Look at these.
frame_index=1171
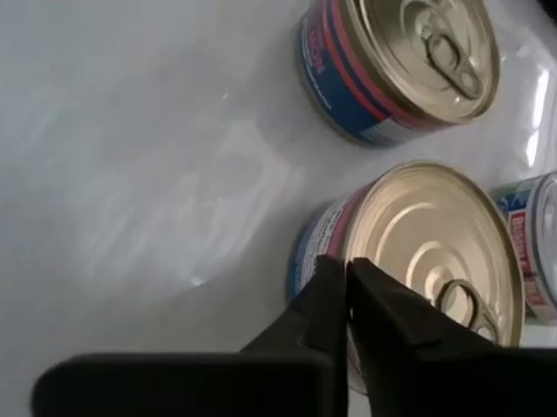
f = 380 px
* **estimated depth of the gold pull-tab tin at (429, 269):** 12 centimetres
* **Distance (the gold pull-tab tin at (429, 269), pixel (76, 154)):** 12 centimetres
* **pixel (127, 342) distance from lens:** 11 centimetres
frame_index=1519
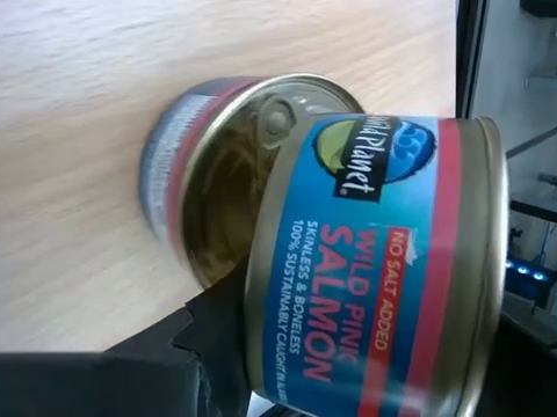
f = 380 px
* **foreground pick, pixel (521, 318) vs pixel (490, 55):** pixel (521, 318)
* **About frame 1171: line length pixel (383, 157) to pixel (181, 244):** 10 centimetres
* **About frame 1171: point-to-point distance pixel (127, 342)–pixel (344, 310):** 7 centimetres
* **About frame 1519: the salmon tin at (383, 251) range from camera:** 7 centimetres
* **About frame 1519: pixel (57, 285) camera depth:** 13 centimetres
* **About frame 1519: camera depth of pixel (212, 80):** 14 centimetres
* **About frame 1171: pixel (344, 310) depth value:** 7 centimetres
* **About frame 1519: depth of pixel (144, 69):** 13 centimetres
